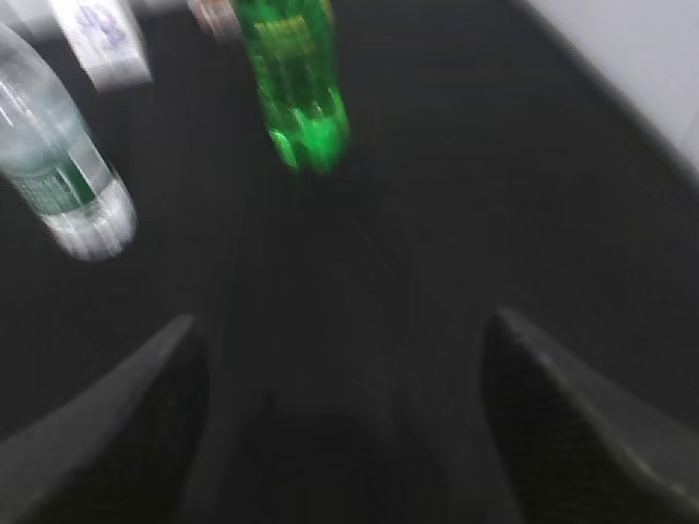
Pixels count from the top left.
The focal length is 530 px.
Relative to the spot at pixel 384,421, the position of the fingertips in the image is higher.
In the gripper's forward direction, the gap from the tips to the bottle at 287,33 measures 23.6 centimetres.
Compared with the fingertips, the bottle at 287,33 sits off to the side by 2.9 centimetres left.
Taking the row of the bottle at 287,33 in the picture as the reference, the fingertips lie below it.
